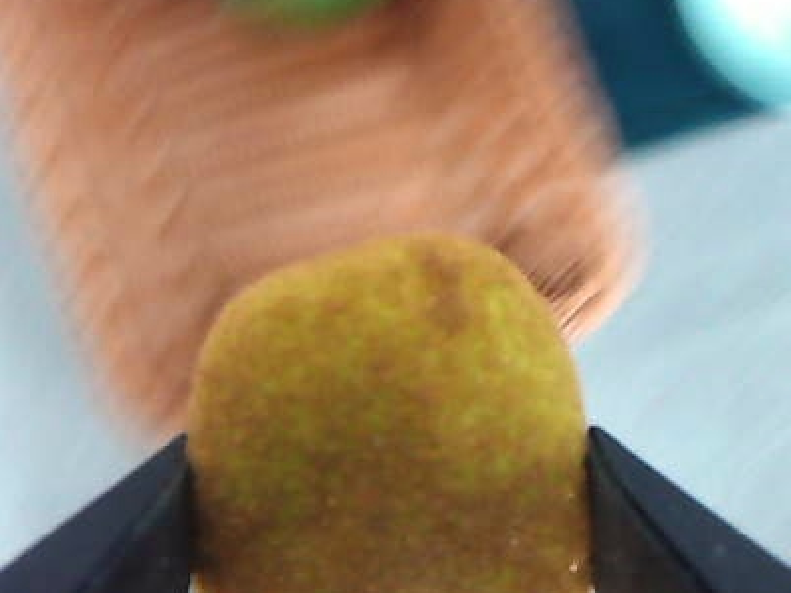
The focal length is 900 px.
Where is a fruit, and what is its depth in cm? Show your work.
Location: (385, 476)
Opposite edges: (198, 483), (584, 472)
Size in the image = sqrt((584 - 198)^2 + (483 - 472)^2) = 386 px
Physical size: about 4.9 cm
Distance = focal length * physical size / size in the image = 900 * 4.9 / 386 = 11.4 cm
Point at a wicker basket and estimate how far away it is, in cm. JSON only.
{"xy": [278, 141], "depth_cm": 36.9}
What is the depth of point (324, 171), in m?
0.368
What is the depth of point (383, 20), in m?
0.370
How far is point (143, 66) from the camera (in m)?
0.369
